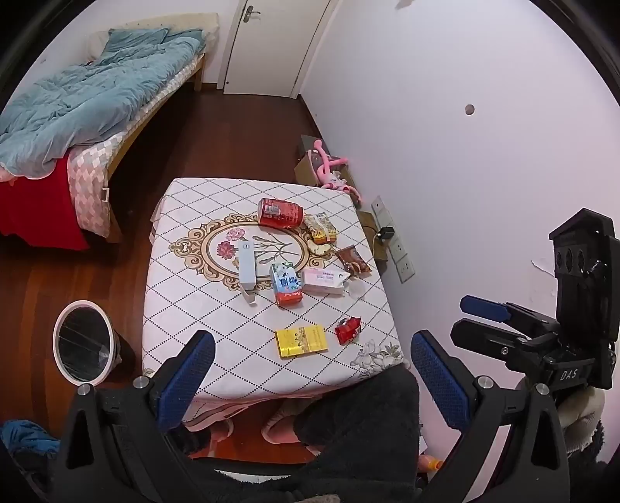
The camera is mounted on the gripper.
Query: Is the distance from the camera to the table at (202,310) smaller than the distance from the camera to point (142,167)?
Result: yes
